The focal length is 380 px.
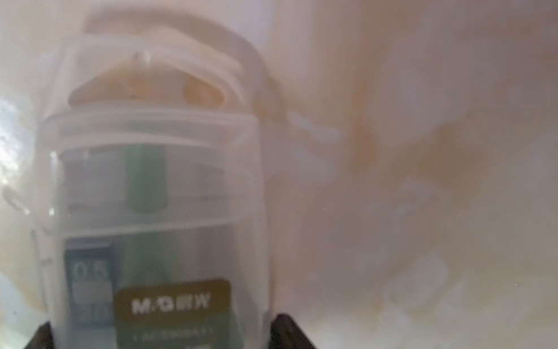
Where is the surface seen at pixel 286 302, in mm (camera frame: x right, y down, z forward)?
(0, 29, 104)

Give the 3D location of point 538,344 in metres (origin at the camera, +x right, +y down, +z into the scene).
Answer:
(0.069, 0.043, 0.139)

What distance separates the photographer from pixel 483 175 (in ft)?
0.346

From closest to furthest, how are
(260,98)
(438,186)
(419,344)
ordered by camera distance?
1. (260,98)
2. (438,186)
3. (419,344)

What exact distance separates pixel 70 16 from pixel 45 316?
0.065m

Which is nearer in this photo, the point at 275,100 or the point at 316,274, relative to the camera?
the point at 275,100

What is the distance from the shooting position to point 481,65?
0.092m

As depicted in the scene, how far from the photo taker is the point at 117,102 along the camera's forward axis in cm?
6.7

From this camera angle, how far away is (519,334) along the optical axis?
13.5 centimetres

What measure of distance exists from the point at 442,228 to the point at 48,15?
0.100 meters

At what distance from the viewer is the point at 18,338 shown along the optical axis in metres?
0.082

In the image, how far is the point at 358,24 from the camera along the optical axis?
0.258 feet

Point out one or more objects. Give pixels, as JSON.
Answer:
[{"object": "compass case", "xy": [154, 246]}]

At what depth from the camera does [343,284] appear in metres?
0.107

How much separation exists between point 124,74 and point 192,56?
0.044ft

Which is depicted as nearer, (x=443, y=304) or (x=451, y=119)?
(x=451, y=119)

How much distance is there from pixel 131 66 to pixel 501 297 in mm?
113

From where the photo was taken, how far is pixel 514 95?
9.8 cm
